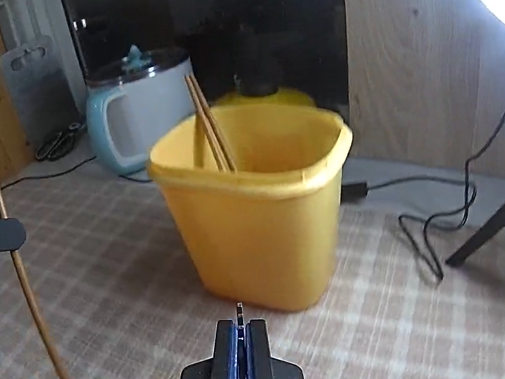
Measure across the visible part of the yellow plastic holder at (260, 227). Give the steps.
Actual size ≈ 17.3 cm
Edges: (230, 299), (256, 103)
Size in pixels = √((256 − 230)² + (299 − 103)²) = 198 px
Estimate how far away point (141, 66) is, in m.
0.526
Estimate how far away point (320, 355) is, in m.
0.287
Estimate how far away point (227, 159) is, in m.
0.329
